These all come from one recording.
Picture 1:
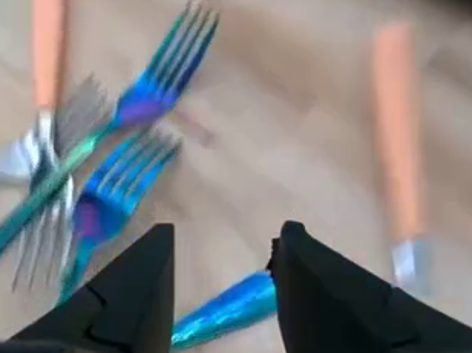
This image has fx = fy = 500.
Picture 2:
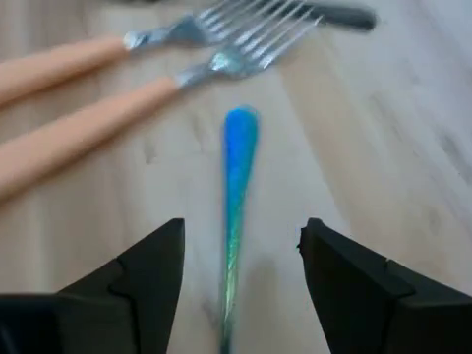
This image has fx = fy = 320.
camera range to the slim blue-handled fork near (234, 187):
15.3cm
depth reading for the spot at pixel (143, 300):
6.4cm
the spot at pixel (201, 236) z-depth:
14.2cm
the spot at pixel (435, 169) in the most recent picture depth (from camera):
18.4cm
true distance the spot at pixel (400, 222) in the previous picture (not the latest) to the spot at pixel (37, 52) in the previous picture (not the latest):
20.9cm
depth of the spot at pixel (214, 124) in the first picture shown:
24.8cm
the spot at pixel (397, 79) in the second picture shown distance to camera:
20.8cm
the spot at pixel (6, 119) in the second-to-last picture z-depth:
25.3cm
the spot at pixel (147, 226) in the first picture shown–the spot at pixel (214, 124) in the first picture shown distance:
6.2cm
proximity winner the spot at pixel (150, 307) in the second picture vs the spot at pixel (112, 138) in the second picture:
the spot at pixel (150, 307) in the second picture
